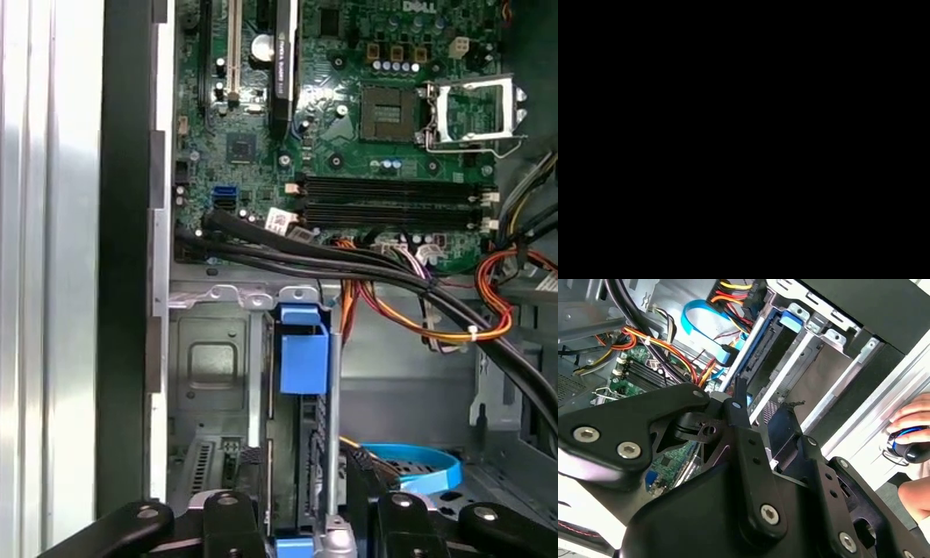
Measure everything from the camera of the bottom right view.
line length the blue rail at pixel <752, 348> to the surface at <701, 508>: 15.7 centimeters
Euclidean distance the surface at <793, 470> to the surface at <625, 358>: 31.4 centimeters
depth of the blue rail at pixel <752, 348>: 19.5 centimeters
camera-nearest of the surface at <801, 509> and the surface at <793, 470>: the surface at <801, 509>
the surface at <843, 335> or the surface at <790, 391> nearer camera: the surface at <843, 335>
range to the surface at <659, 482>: 44.4 centimeters
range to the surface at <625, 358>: 33.1 centimeters
